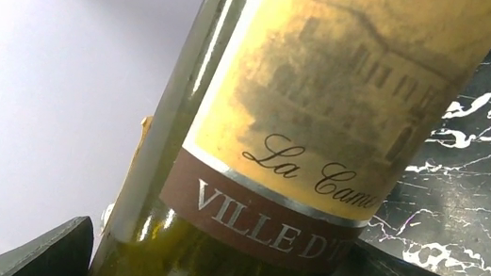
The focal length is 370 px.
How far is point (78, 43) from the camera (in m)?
0.703
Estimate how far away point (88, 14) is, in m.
0.710
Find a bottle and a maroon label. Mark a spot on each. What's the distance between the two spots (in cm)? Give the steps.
Bottle: at (321, 65), depth ≈ 7.4 cm
Maroon label: at (256, 225), depth ≈ 8.6 cm
Gap across the image ≈ 3.5 cm
Depth gap = 8.6 − 7.4 = 1.2 cm
Total distance = √(gap across the image² + depth gap²) = √(3.5² + 1.2²) = 3.7 cm
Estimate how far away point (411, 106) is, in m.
0.079
